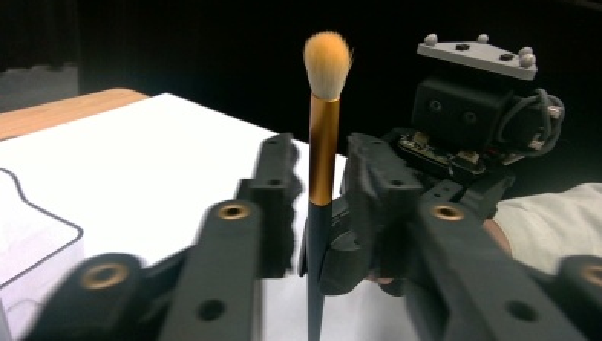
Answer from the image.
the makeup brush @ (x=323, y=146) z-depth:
0.09 meters
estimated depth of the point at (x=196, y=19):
1.12 meters
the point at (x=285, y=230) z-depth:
0.09 meters
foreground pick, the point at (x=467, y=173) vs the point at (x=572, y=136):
The point at (x=467, y=173)
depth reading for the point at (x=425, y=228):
0.08 meters
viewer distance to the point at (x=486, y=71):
0.16 meters
